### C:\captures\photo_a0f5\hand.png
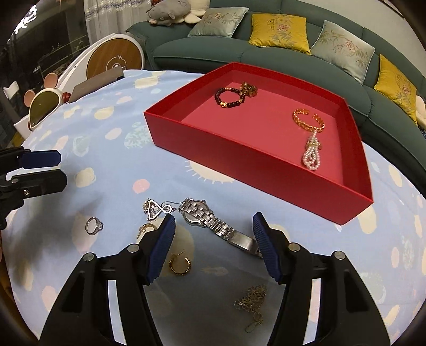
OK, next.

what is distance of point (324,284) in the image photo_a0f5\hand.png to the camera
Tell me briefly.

Estimated at 0.05 meters.

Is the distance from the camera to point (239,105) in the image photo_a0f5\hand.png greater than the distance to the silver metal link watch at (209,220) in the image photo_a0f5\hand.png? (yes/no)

yes

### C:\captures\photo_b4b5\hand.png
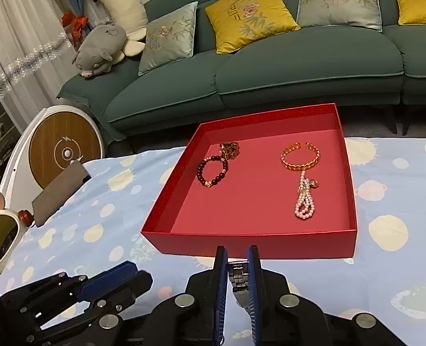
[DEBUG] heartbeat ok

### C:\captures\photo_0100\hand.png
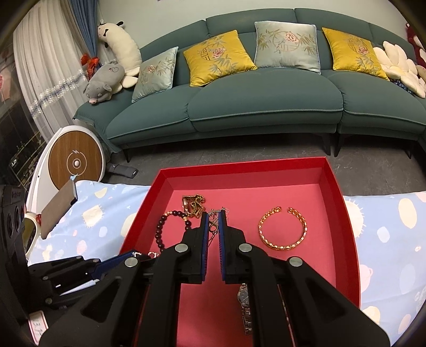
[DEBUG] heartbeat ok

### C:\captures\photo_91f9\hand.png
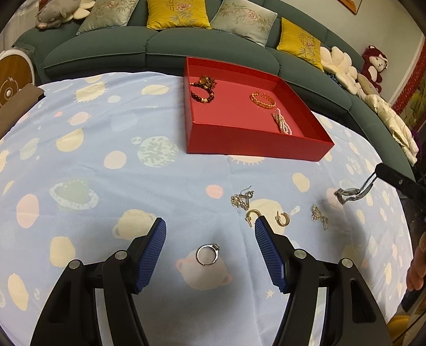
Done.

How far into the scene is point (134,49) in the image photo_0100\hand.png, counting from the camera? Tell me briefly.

1.16 meters or so.

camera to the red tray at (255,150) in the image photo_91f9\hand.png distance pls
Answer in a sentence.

It's 0.23 meters away.

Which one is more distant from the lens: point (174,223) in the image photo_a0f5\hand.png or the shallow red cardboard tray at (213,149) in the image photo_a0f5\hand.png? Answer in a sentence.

I think the shallow red cardboard tray at (213,149) in the image photo_a0f5\hand.png.

